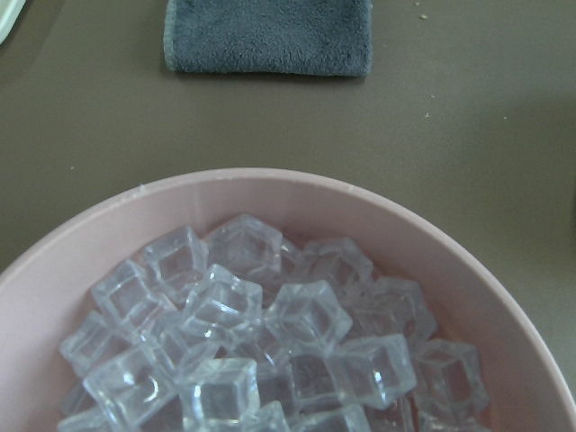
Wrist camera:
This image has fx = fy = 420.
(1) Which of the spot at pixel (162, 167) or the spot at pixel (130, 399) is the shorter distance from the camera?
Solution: The nearer one is the spot at pixel (130, 399).
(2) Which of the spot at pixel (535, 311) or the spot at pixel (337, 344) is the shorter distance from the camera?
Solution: The nearer one is the spot at pixel (337, 344).
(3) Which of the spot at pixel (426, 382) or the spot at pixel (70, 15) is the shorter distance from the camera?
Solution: The nearer one is the spot at pixel (426, 382).
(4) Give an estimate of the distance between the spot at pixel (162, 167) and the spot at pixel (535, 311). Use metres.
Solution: 0.222 m
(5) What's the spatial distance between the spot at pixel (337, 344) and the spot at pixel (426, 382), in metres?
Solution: Roughly 0.035 m.
